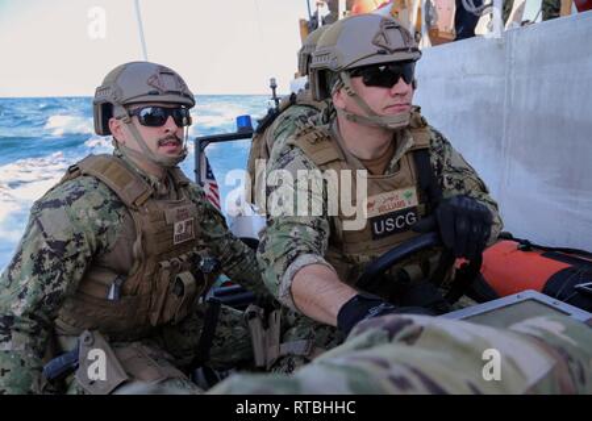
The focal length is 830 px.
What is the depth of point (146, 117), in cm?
229.2
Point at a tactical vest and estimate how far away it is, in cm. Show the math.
Position in the image: (379, 204)
Opposite edges: (326, 126), (390, 294)
Size in pixels = √((390 - 326)² + (294 - 126)²) = 180 px
Actual size ≈ 46.4 cm
Distance = focal length · actual size / size in pixels = 830 · 46.4 / 180 = 214.0 cm
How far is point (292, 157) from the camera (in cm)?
211.8
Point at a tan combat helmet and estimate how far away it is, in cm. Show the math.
Position in the image: (357, 54)
Opposite edges: (338, 112), (383, 16)
Size in pixels = √((383 - 338)² + (112 - 16)²) = 106 px
Actual size ≈ 26.7 cm
Distance = focal length · actual size / size in pixels = 830 · 26.7 / 106 = 209.1 cm
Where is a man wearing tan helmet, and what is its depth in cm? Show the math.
Position in the image: (384, 183)
Opposite edges: (334, 344), (384, 17)
Size in pixels = √((384 - 334)² + (344 - 17)²) = 331 px
Actual size ≈ 83.8 cm
Distance = focal length · actual size / size in pixels = 830 · 83.8 / 331 = 210.1 cm
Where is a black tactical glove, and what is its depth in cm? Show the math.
Position in the image: (370, 311)
Opposite edges: (337, 315), (430, 311)
Size in pixels = √((430 - 337)² + (315 - 311)²) = 93 px
Actual size ≈ 18.9 cm
Distance = focal length · actual size / size in pixels = 830 · 18.9 / 93 = 168.7 cm
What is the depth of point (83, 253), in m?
2.10
